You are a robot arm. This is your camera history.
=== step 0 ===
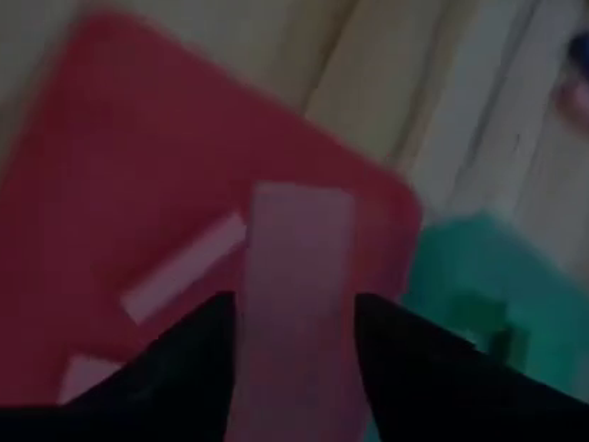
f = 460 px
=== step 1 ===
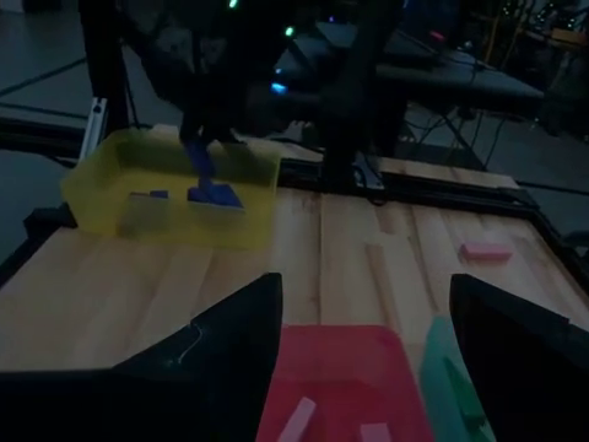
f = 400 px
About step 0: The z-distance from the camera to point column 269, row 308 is 10.4 centimeters.
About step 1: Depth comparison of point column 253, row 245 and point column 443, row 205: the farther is point column 443, row 205.
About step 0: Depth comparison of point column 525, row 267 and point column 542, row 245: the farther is point column 542, row 245.
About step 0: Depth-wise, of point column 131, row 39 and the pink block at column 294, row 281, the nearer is the pink block at column 294, row 281.
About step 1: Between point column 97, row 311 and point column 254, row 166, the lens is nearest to point column 97, row 311.
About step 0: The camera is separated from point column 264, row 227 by 10.6 centimeters.
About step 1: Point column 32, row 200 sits 54.6 centimeters from the camera.
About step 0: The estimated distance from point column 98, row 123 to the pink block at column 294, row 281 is 17.1 centimeters.
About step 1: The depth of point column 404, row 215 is 64.1 centimeters.
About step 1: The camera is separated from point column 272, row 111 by 44.5 centimeters.
